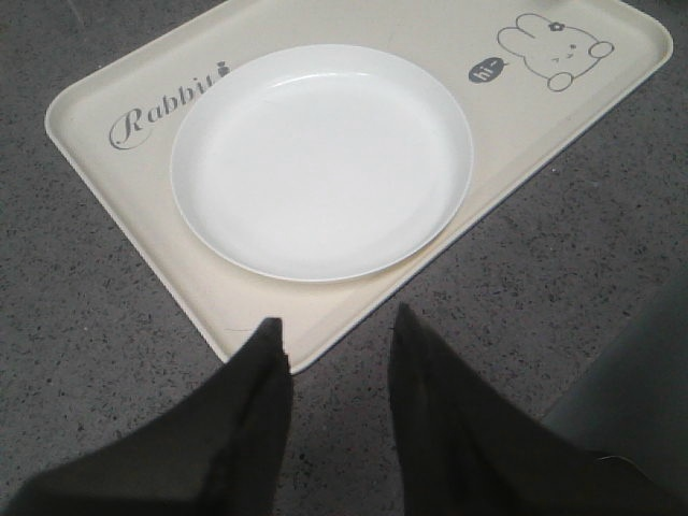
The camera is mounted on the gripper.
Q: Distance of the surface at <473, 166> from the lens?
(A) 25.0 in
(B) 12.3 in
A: B
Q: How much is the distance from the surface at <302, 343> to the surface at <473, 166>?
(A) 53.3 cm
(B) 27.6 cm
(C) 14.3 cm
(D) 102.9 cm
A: C
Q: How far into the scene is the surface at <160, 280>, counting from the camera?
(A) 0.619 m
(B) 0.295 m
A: B
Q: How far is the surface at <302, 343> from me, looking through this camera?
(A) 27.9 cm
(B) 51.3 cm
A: A
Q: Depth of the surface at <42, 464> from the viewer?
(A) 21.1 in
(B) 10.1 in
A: B
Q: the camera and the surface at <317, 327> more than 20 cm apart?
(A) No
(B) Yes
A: B
